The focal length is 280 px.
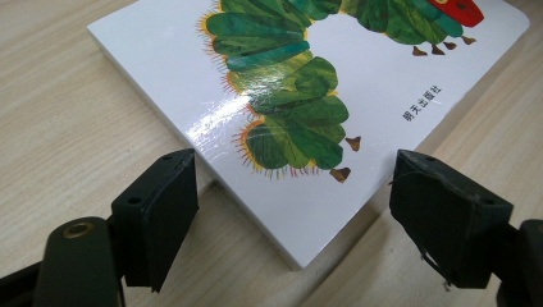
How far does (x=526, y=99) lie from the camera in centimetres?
13.6

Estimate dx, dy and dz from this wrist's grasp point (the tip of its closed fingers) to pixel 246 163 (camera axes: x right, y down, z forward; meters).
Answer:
(-0.018, -0.004, -0.023)

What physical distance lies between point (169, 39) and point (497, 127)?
150 millimetres

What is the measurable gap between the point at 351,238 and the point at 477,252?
4.5cm

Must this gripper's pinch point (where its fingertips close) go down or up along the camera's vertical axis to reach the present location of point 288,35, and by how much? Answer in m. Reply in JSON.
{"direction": "up", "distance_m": 0.056}

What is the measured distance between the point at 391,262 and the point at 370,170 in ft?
0.121

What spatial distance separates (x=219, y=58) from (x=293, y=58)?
0.028 metres

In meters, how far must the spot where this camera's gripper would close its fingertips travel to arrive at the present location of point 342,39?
0.059

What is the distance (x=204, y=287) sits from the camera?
95mm

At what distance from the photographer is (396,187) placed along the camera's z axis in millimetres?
90

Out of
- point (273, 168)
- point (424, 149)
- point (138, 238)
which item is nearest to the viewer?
point (138, 238)

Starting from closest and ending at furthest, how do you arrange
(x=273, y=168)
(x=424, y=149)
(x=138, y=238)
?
(x=138, y=238), (x=273, y=168), (x=424, y=149)

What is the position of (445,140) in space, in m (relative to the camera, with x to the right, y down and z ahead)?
(0.078, -0.006, 0.124)

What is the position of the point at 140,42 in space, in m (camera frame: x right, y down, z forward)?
(-0.050, -0.042, 0.106)

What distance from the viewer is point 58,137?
11.4 centimetres

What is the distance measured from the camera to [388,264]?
10.1cm

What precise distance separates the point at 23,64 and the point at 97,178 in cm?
7.1

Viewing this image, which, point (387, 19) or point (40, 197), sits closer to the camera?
point (40, 197)

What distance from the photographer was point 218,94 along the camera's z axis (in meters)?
0.099

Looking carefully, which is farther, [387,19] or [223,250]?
[387,19]

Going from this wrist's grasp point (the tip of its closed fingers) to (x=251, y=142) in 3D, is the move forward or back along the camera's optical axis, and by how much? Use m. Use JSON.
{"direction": "back", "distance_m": 0.021}

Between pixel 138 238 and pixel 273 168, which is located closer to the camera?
pixel 138 238

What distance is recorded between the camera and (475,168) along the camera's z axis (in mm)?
119

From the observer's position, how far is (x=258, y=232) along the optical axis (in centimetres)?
10.3

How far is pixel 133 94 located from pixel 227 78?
0.167 ft

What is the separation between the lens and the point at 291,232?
0.083 metres

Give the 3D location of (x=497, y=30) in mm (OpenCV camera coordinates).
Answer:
(108, -59, 131)
